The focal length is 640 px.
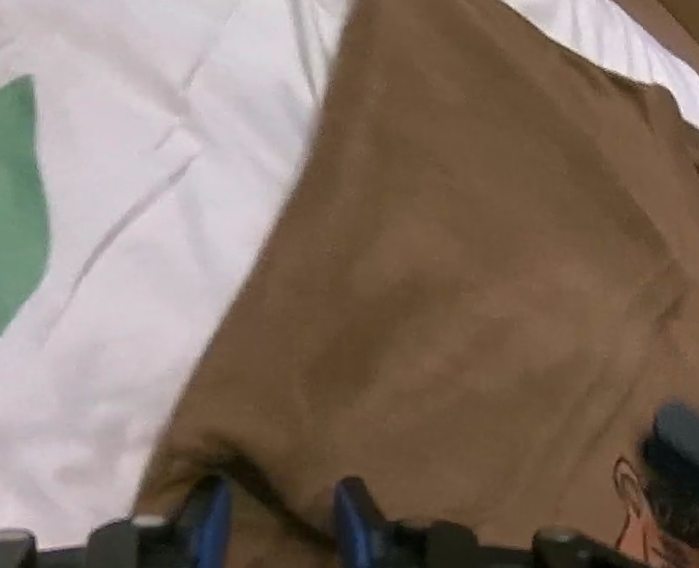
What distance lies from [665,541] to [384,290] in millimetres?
158

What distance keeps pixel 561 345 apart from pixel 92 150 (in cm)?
17.3

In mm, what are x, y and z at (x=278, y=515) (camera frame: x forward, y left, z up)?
(166, 19, -63)

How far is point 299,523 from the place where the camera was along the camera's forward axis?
0.17 meters

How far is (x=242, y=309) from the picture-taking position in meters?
0.17

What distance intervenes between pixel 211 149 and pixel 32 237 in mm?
64

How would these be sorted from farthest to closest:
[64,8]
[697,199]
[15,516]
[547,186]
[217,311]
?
[697,199]
[547,186]
[64,8]
[217,311]
[15,516]

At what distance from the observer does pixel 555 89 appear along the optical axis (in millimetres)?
275

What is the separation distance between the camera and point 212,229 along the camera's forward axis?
0.19 m

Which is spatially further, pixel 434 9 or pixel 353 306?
pixel 434 9

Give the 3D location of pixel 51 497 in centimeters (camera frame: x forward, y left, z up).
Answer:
(14.1, 7.4, -5.3)

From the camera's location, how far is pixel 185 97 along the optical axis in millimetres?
204

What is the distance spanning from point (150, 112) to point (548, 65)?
19.5 cm

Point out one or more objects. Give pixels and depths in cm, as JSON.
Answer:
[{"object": "white sheet", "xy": [80, 39], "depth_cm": 19.9}, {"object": "brown T-shirt", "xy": [501, 253], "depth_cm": 22.9}]

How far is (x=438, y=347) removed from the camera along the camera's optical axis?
7.94 inches

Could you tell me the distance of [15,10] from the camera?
0.20 metres

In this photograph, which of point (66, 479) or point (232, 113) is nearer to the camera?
point (66, 479)

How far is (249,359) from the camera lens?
0.554 feet
